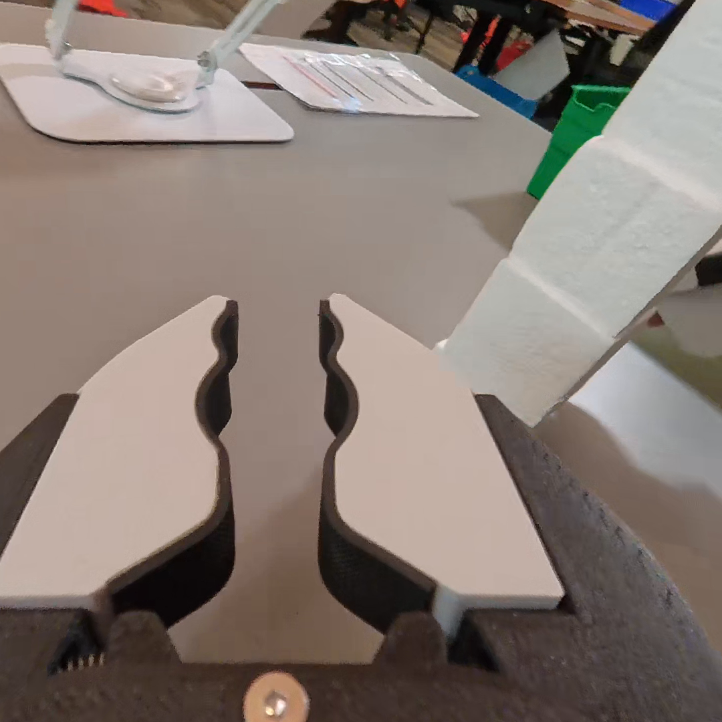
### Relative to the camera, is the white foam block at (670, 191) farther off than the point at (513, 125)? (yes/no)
no

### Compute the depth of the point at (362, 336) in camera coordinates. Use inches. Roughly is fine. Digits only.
4

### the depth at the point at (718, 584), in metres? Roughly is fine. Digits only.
0.28

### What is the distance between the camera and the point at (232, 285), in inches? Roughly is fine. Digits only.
12

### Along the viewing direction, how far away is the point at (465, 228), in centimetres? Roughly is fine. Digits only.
46

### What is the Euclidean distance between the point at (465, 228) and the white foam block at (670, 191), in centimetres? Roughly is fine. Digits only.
30

